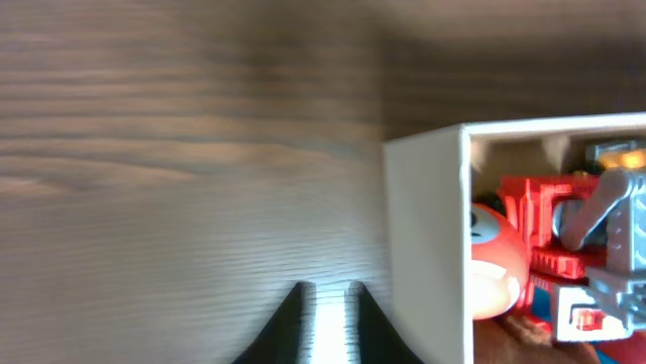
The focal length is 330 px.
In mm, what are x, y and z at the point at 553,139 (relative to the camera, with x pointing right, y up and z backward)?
(153, 29, -218)

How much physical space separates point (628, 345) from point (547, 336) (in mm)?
35

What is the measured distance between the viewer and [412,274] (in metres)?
0.175

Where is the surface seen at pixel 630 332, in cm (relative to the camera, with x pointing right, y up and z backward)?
(14.1, -6.9, -15.0)

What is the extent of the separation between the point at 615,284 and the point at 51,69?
0.309 metres

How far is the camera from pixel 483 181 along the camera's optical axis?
0.216 m

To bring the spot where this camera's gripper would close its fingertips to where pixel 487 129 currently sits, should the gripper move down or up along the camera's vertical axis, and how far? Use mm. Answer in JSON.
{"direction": "up", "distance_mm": 52}

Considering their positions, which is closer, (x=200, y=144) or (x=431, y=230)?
(x=431, y=230)

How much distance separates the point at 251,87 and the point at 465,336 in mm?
172

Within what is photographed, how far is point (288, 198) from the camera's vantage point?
0.209 m

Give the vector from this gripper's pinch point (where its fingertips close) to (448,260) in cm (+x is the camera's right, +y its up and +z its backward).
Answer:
(4.8, 0.4, -3.0)

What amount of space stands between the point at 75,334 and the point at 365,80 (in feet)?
0.793

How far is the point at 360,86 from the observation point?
0.208 m

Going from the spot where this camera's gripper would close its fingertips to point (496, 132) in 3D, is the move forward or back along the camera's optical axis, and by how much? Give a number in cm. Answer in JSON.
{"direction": "forward", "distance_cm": 2.2}

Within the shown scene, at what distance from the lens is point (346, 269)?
0.704 feet

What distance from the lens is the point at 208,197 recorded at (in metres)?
0.204

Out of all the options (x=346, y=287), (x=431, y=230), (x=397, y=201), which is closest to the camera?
(x=431, y=230)

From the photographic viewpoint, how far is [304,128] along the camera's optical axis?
0.679 ft

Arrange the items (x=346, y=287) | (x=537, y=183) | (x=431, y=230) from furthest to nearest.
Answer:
1. (x=346, y=287)
2. (x=537, y=183)
3. (x=431, y=230)

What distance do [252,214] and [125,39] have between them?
0.130 metres

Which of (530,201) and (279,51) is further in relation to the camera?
(279,51)

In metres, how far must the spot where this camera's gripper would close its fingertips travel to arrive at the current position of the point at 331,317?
0.132

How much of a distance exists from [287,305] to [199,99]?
0.533ft

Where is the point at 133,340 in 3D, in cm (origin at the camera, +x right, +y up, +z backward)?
(-12.1, -10.0, -20.5)

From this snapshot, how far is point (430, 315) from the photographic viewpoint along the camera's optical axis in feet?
0.488

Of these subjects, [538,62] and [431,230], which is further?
[538,62]

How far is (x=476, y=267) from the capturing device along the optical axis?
146 millimetres
